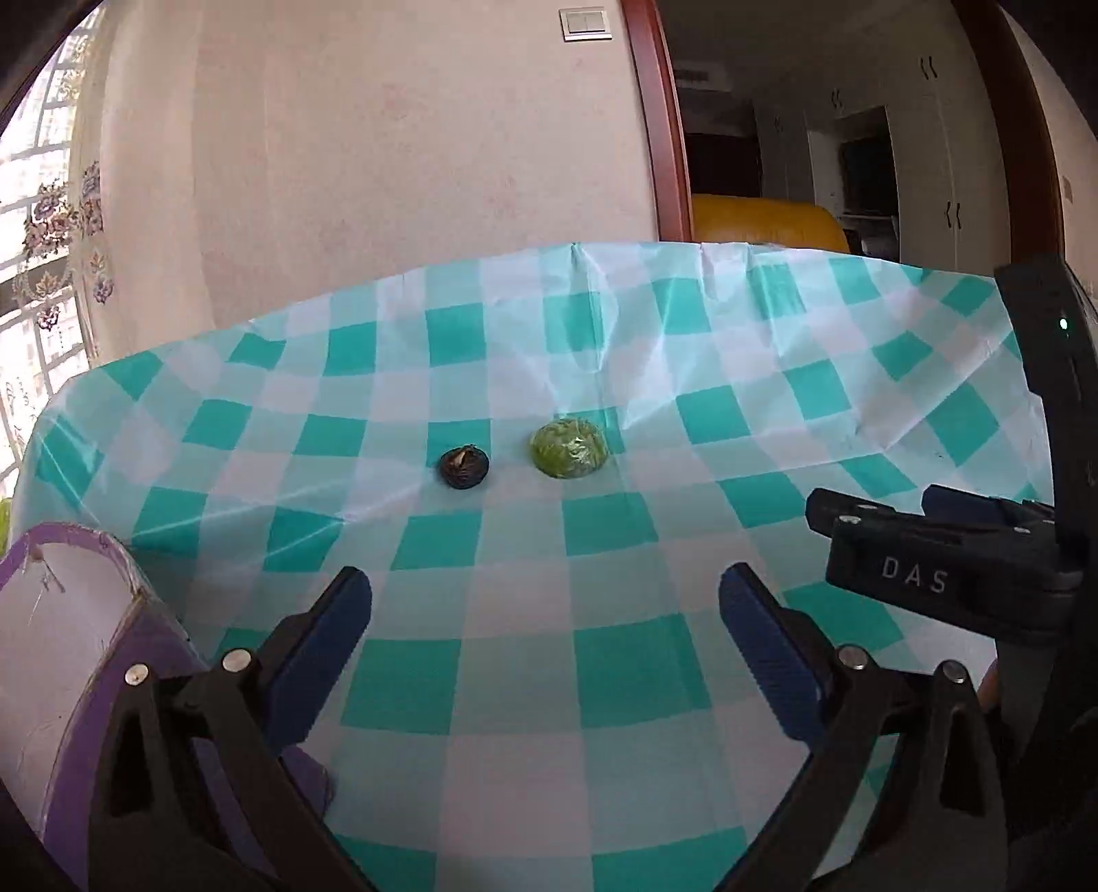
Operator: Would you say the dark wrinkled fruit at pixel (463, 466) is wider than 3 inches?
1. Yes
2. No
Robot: 2. No
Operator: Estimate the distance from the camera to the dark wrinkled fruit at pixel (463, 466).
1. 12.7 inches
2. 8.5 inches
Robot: 1. 12.7 inches
